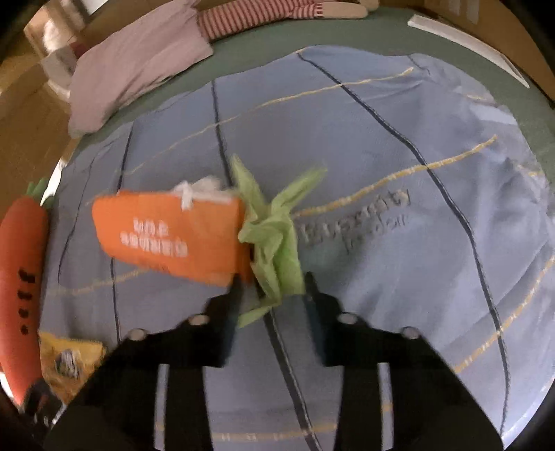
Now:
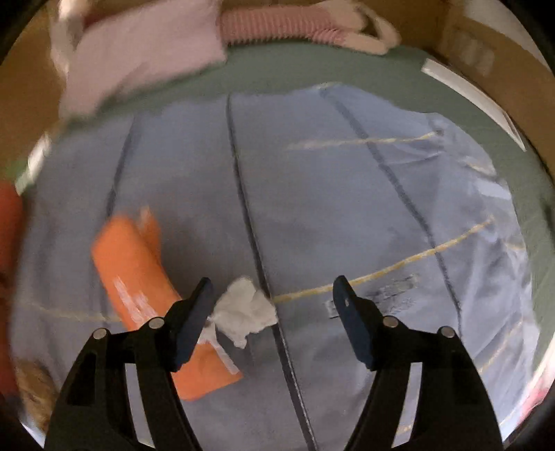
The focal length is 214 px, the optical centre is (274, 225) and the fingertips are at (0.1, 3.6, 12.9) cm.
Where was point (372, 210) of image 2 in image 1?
[348, 137]
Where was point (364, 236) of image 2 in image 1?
[340, 161]
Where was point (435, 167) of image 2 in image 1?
[418, 94]
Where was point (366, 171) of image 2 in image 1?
[341, 108]
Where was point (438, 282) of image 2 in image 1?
[436, 201]
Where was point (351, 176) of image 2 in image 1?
[326, 114]
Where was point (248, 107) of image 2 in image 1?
[231, 82]
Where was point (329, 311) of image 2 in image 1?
[305, 237]
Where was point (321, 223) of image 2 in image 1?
[297, 159]
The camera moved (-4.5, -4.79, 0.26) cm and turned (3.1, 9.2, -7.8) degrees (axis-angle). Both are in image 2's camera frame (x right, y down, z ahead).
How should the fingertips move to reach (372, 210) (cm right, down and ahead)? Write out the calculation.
Match in image 1: (348, 137)
Lens distortion: significant, but it mostly cancels in the depth
Without the rotation = (348, 137) rotated by (-3.1, -9.2, 7.8) degrees = (320, 162)
Disparity in x = 320 - 372 = -52 px
Pixels from centre = 320 - 274 = 46 px
Depth = (focal length × move right - pixels from centre × move ahead) / disparity = (214 × (-4.5) - 46 × 0.26) / (-52) = (-963 - 11.96) / (-52) = -974.96 / (-52) = 18.7 cm
Right of the camera ≈ 9.2 cm
Down from the camera ≈ -1.5 cm
Offset = (right, down, depth) - fingertips = (9.2, -1.5, 18.7) - (0.1, 3.6, 12.9) = (9.1, -5.1, 5.8) cm
Between the fingers? no
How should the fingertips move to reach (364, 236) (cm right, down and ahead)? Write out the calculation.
Match in image 1: (340, 161)
Lens distortion: small
Without the rotation = (340, 161) rotated by (-3.1, -9.2, 7.8) degrees = (310, 182)
Disparity in x = 310 - 364 = -54 px
Pixels from centre = 310 - 274 = 36 px
Depth = (focal length × move right - pixels from centre × move ahead) / disparity = (214 × (-4.5) - 36 × 0.26) / (-54) = (-963 - 9.36) / (-54) = -972.36 / (-54) = 18.0 cm
Right of the camera ≈ 8.0 cm
Down from the camera ≈ 0.9 cm
Offset = (right, down, depth) - fingertips = (8.0, 0.9, 18.0) - (0.1, 3.6, 12.9) = (7.9, -2.7, 5.1) cm
Between the fingers? no
